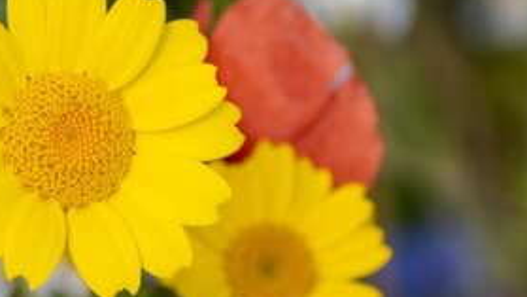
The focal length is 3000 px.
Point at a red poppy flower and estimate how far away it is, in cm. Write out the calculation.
Position in the image: (295, 86)
Edge pixels: (204, 4), (374, 174)
Size in the image = sqrt((374 - 204)**2 + (174 - 4)**2) = 240 px
Real size ~ 3.3 cm
Distance from the camera = focal length * real size / size in the image = 3000 * 3.3 / 240 = 41.2 cm
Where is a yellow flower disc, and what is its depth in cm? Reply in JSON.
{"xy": [76, 135], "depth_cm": 37.6}
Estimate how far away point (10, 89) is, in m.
0.375
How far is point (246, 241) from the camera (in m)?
0.403
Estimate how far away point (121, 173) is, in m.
0.380
